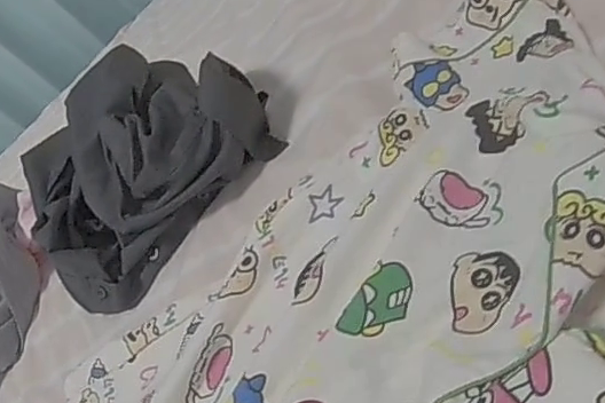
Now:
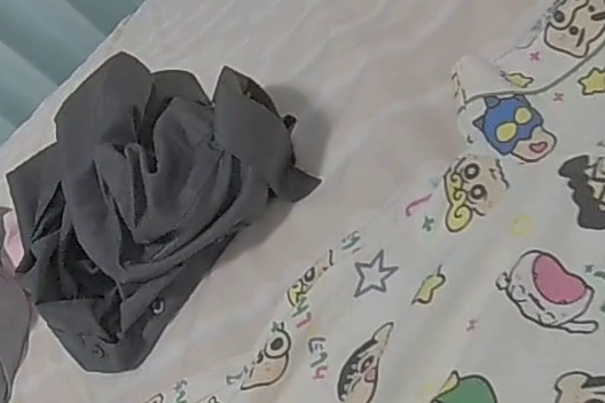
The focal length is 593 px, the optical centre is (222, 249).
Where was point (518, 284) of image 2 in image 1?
[430, 196]
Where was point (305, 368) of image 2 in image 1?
[270, 280]
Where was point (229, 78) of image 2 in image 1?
[212, 62]
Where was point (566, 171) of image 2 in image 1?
[471, 113]
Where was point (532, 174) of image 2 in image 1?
[447, 118]
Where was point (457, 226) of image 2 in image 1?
[387, 161]
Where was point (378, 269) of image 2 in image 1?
[327, 200]
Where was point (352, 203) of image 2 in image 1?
[310, 155]
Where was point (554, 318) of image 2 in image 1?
[456, 219]
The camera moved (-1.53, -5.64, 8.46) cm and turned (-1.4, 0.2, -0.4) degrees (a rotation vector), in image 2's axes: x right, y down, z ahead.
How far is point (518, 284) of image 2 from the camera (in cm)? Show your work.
In image 1: (430, 196)
Lens distortion: too large to triangulate
Estimated depth ≈ 26.2 cm
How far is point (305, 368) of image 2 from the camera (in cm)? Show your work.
In image 1: (270, 280)
Lens distortion: small
With the camera's turn undone = (270, 280) rotated by (1.4, -0.2, 0.4) degrees = (268, 266)
Shift in y = 266 − 368 = -102 px
Pixels from centre = 266 − 249 = 17 px
Depth = (focal length × move down − pixels from centre × move ahead) ÷ shift = (593 × (-5.64) − 17 × 8.46) ÷ (-102) = (-3344.52 − 143.82) ÷ (-102) = -3488.34 ÷ (-102) = 34.2 cm
